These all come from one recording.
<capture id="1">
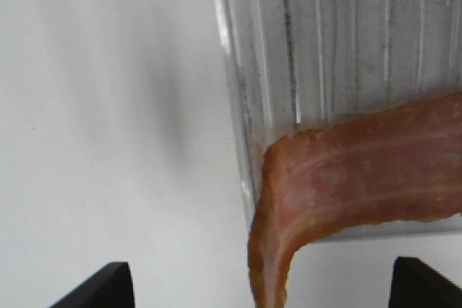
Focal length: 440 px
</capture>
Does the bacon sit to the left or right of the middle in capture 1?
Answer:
right
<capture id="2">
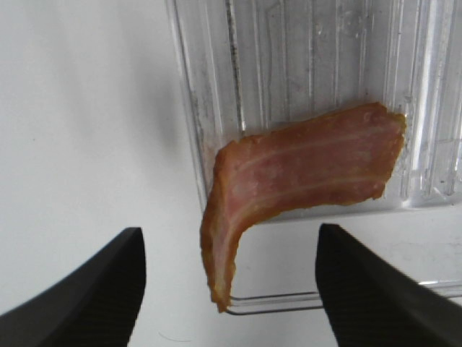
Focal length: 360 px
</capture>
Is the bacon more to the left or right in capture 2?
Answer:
right
